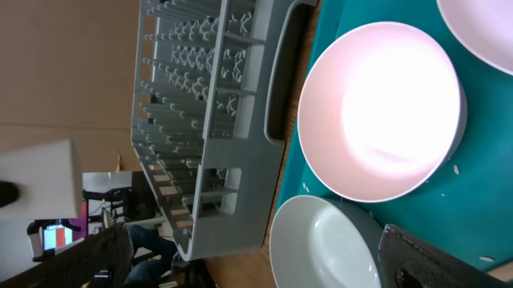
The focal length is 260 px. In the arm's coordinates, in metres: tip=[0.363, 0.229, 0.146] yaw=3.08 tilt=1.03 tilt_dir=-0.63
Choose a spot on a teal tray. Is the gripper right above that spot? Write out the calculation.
Teal tray: at (454, 212)
Where the gripper would land: (429, 198)
Offset right in the image: about 0.014 m
Offset up in the image: about -0.007 m
Image right, in the arm's axes = (cos(yaw), sin(yaw)) = (cos(3.08), sin(3.08)) = (-0.998, 0.062)
Image up, in the arm's axes = (-sin(yaw), cos(yaw)) = (-0.062, -0.998)
Move = offset right * image right + offset up * image up = 0.014 * (-0.998, 0.062) + (-0.007) * (-0.062, -0.998) = (-0.014, 0.008) m
New position = tip + move = (0.363, 0.229) + (-0.014, 0.008) = (0.349, 0.237) m
Length of the move = sqrt((-0.014)^2 + 0.008^2) = 0.016 m
Lined up (within 0.02 m)? 0.016 < 0.02, so yes
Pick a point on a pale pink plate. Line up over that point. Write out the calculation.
Pale pink plate: at (381, 118)
Where the gripper would land: (429, 198)
Offset right in the image: about -0.028 m
Offset up in the image: about 0.058 m
Image right, in the arm's axes = (cos(yaw), sin(yaw)) = (cos(3.08), sin(3.08)) = (-0.998, 0.062)
Image up, in the arm's axes = (-sin(yaw), cos(yaw)) = (-0.062, -0.998)
Move = offset right * image right + offset up * image up = -0.028 * (-0.998, 0.062) + 0.058 * (-0.062, -0.998) = (0.024, -0.060) m
New position = tip + move = (0.363, 0.229) + (0.024, -0.060) = (0.387, 0.169) m
Length of the move = sqrt(0.024^2 + (-0.060)^2) = 0.065 m
Lined up before moving (within 0.02 m)? 0.065 >= 0.02, so no
